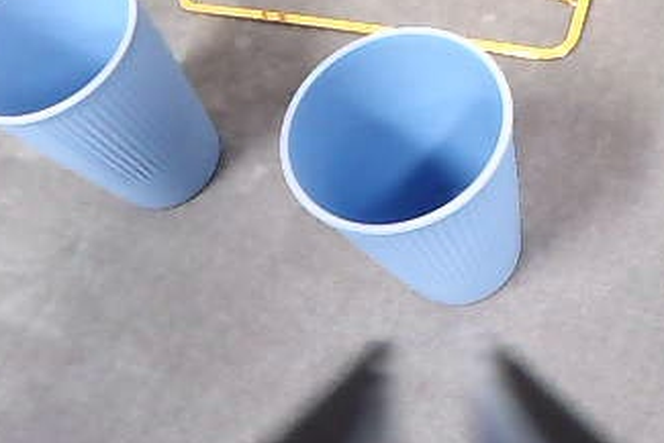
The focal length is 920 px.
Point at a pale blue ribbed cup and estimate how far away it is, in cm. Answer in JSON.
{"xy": [60, 62], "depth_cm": 42.7}
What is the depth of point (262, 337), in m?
0.41
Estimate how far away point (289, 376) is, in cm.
40.2
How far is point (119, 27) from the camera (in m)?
0.42
